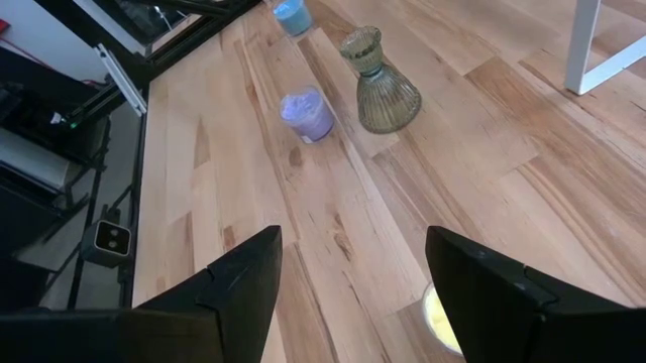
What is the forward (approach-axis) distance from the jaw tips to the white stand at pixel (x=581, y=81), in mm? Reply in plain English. The forward offset of the white stand at pixel (x=581, y=81) from the gripper's fingertips along the approach axis is 174 millimetres.
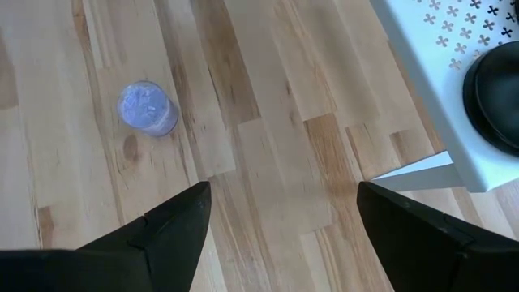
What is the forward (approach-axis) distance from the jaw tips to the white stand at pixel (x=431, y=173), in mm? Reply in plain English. The forward offset of the white stand at pixel (x=431, y=173) from the gripper's fingertips along the approach axis is 67 millimetres.
